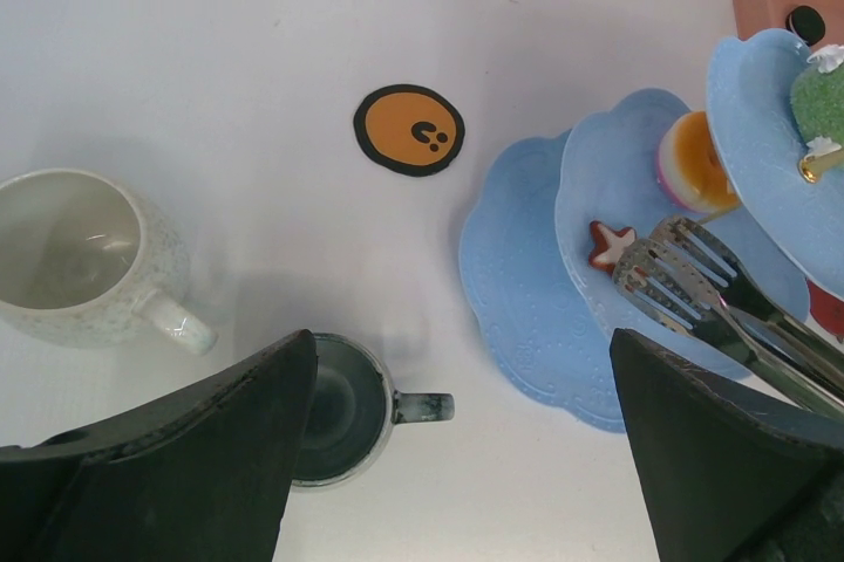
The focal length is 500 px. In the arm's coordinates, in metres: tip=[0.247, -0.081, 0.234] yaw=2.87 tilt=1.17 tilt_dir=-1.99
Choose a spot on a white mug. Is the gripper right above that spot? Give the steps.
White mug: at (77, 252)
Spot straight below the gripper: (388, 378)
Error right in the picture ≈ -0.184 m
Error up in the picture ≈ 0.079 m
Picture right, in the arm's axes = (cos(yaw), sin(yaw)) = (cos(2.87), sin(2.87)) = (-0.963, 0.268)
Picture up, in the arm's axes = (-sin(yaw), cos(yaw)) = (-0.268, -0.963)
Move = error right · picture right + error up · picture up = -0.184 · (-0.963, 0.268) + 0.079 · (-0.268, -0.963) = (0.156, -0.125) m
New position = tip + move = (0.247, -0.081) + (0.156, -0.125) = (0.403, -0.206) m
Distance to move = √(0.156² + (-0.125)²) = 0.200 m
Lined up (within 0.02 m)? 0.200 ≥ 0.02, so no
